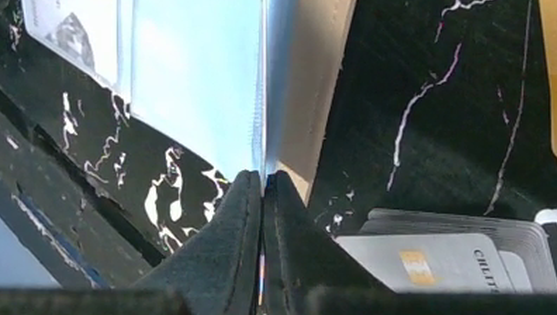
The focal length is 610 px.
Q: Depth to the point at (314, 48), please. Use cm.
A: About 17.0 cm.
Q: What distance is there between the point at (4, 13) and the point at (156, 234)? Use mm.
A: About 134 mm.
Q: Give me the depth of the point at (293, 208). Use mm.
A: About 116 mm.
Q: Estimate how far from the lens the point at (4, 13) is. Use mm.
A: About 298 mm.
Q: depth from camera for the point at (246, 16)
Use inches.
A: About 6.8 in.
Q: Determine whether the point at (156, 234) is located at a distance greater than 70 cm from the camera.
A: No.
